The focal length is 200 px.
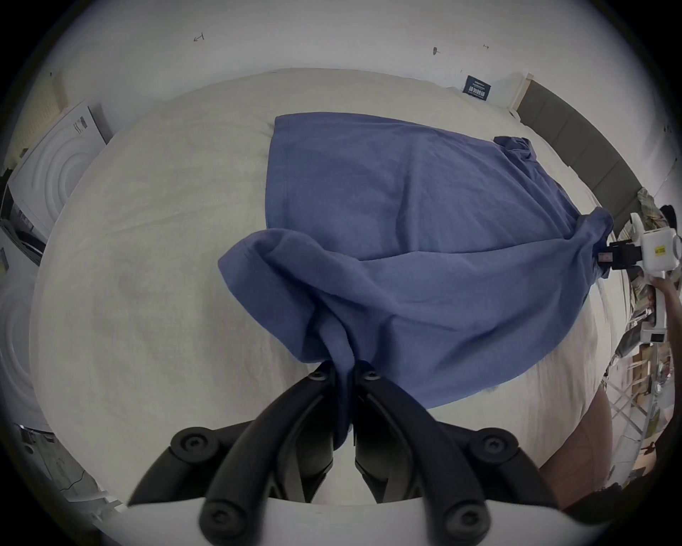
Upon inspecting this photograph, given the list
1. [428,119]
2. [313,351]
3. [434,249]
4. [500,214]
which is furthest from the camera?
[428,119]

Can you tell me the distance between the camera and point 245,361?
116 millimetres

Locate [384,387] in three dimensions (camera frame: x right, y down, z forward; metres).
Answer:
(0.018, 0.048, 0.076)

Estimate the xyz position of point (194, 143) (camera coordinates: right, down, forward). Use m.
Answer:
(-0.219, -0.193, 0.207)

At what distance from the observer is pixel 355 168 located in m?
0.195

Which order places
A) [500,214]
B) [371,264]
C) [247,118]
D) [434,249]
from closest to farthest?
[371,264] < [434,249] < [500,214] < [247,118]

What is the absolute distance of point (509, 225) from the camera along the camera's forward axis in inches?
7.52

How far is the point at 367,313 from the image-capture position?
0.131 m

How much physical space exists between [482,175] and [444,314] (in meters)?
0.225

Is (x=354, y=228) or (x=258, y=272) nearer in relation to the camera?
(x=258, y=272)

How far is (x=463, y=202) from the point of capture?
195 millimetres

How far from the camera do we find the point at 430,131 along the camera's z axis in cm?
24.6

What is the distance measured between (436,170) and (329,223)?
15.8 centimetres

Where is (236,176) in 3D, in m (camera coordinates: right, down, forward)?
(-0.110, -0.102, 0.178)

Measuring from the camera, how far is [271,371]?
0.115 metres

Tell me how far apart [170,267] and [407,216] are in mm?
218

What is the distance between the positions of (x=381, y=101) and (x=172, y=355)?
0.502m

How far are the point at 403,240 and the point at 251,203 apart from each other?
13.9cm

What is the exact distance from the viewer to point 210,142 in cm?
20.6

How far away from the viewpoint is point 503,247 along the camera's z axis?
0.180 metres

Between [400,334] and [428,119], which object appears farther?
[428,119]

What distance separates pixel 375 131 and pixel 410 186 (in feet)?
0.362
